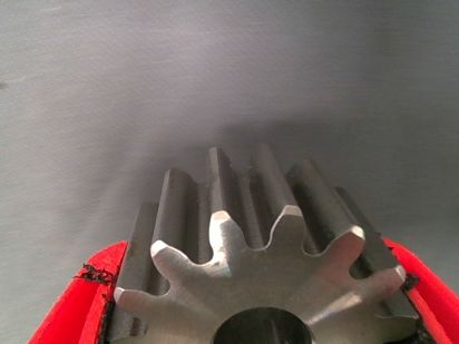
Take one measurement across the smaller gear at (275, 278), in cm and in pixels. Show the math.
Physical span ≈ 4.6 cm
Endpoints: (119, 278), (403, 278)
Apparent span = 403 − 119 = 284 px
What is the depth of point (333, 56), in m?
0.10
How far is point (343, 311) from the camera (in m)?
0.07
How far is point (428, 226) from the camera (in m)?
0.13
